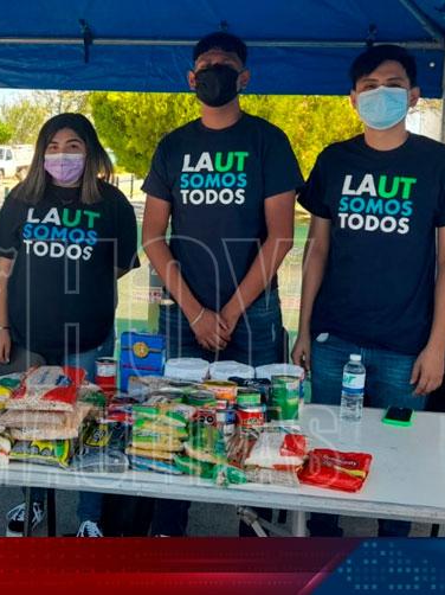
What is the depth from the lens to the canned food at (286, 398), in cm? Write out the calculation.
Opposite edges: (286, 374), (286, 421)
Physical span parallel to the image plane ~ 14.6 cm
Span in the image = 421 - 374 = 47 px
Focal length ~ 790 px
Depth = focal length * physical span / span in the image = 790 * 14.6 / 47 = 245.4 cm
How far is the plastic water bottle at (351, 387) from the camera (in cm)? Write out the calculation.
Opposite edges: (355, 353), (350, 420)
Physical span parallel to the image plane ~ 22.1 cm
Span in the image = sqrt((355 - 350)**2 + (420 - 353)**2) = 67 px
Depth = focal length * physical span / span in the image = 790 * 22.1 / 67 = 260.6 cm
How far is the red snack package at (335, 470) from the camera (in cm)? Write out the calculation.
Opposite edges: (303, 463), (369, 475)
Physical span parallel to the image plane ~ 18.1 cm
Span in the image = sqrt((369 - 303)**2 + (475 - 463)**2) = 67 px
Depth = focal length * physical span / span in the image = 790 * 18.1 / 67 = 213.4 cm
